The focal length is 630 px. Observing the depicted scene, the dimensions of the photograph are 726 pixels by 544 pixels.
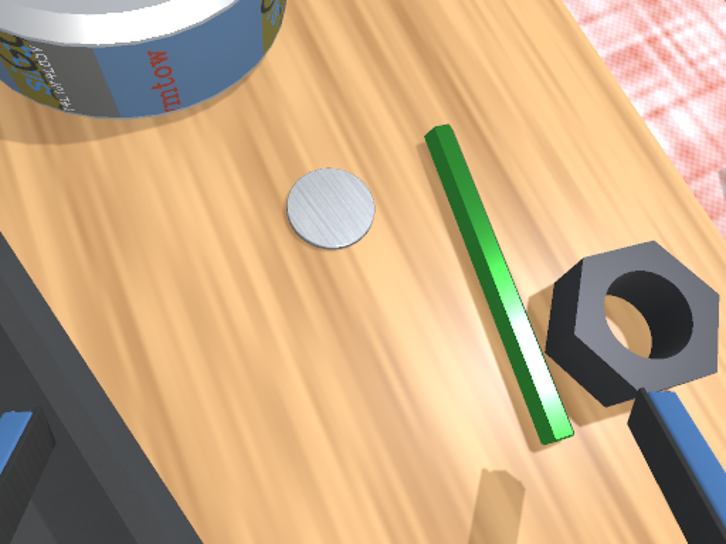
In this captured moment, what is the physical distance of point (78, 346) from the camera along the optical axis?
0.139 metres

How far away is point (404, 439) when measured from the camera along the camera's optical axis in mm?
139

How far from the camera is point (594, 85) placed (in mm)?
181

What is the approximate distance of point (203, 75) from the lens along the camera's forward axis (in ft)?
0.496

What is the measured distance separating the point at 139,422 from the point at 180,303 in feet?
0.091

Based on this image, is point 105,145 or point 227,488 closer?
point 227,488

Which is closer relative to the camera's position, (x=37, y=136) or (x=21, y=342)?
(x=21, y=342)

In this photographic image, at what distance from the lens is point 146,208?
5.99 inches

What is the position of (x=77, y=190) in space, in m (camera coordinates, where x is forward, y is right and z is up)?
(0.152, -0.069, 0.020)

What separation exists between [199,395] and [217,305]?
2.1 cm

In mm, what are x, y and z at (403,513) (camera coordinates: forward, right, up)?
(134, 9, -51)

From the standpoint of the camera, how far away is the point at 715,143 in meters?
0.181

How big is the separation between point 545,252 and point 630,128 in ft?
0.161

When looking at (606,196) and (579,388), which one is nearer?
(579,388)

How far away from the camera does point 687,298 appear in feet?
0.462

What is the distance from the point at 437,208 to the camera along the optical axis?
161 mm

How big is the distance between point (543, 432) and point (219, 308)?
78 mm
